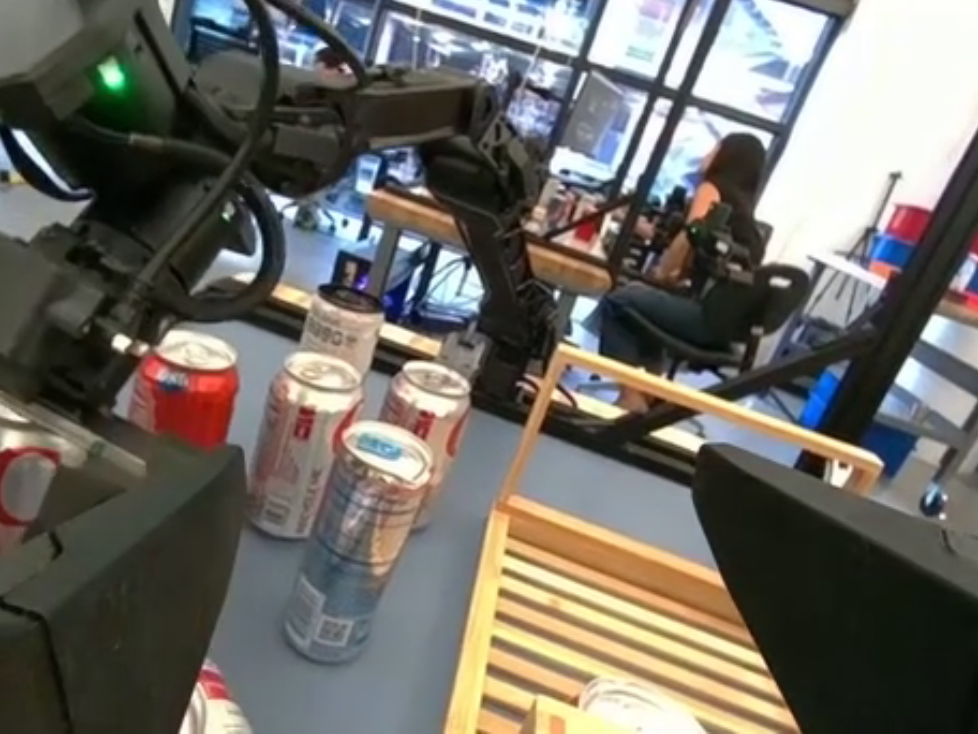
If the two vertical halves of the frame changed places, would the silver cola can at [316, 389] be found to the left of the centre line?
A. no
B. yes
A.
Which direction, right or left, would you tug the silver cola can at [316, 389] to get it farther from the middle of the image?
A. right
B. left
B.
